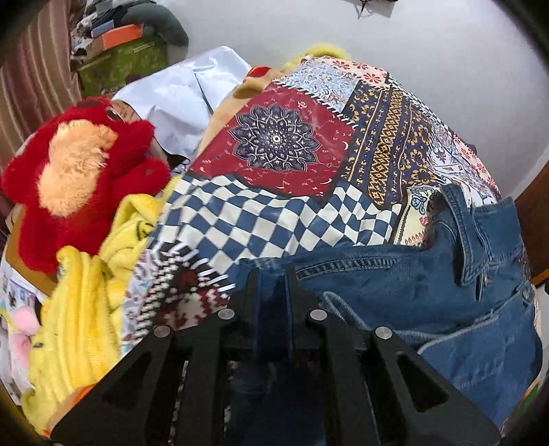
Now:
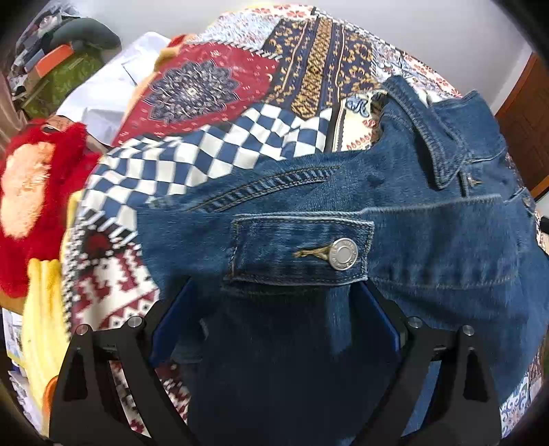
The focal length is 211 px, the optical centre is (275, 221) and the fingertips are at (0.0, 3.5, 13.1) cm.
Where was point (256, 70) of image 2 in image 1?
[335, 134]
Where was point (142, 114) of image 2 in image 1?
[226, 146]
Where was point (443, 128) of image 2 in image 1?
[477, 235]
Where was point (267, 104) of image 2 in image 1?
[350, 183]
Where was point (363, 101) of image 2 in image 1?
[423, 199]
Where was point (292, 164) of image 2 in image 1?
[367, 251]
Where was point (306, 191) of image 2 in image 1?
[372, 275]
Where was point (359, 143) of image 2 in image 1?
[414, 239]
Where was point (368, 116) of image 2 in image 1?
[424, 213]
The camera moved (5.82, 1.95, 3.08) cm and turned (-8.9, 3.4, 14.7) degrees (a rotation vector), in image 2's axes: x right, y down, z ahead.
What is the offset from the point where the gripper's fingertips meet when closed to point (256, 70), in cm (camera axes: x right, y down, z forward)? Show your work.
Same point in image 1: (335, 134)
Lens distortion: too large to triangulate
Estimated depth ≈ 23.6 cm
Right of the camera ≈ -2.7 cm
Down from the camera ≈ -20.7 cm
Offset = (right, down, depth) - fingertips = (-2.7, -20.7, 23.6) - (0.0, 3.5, 13.1) = (-2.7, -24.2, 10.5) cm
Is that point where the fingertips would close? no
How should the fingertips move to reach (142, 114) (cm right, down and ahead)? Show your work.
Same point in image 1: (226, 146)
Lens distortion: too large to triangulate
Estimated depth ≈ 18.7 cm
Right of the camera ≈ -15.6 cm
Down from the camera ≈ -12.4 cm
Offset = (right, down, depth) - fingertips = (-15.6, -12.4, 18.7) - (0.0, 3.5, 13.1) = (-15.6, -15.9, 5.6) cm
Is that point where the fingertips would close? no
